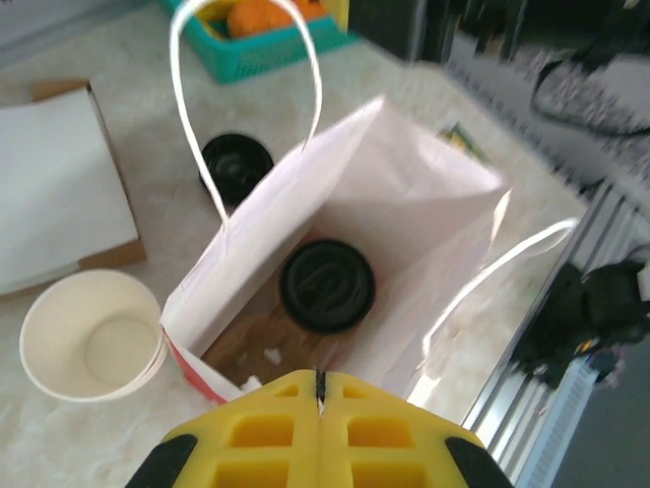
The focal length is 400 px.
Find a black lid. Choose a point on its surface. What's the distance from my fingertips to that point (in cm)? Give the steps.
Where the fingertips would meet: pixel (321, 393), depth: about 9.4 cm
Black lid: pixel (326, 280), depth: about 37.0 cm
Forward = object depth - fingertip depth = 37.0 - 9.4 = 27.6 cm
Right of the fingertips: about 0.7 cm
Down from the fingertips: about -0.4 cm
Total distance = sqrt(forward^2 + right^2 + down^2) = sqrt(27.6^2 + 0.7^2 + (-0.4)^2) = 27.6 cm
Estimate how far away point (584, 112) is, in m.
0.66
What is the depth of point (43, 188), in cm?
40.5
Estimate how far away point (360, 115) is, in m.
0.27
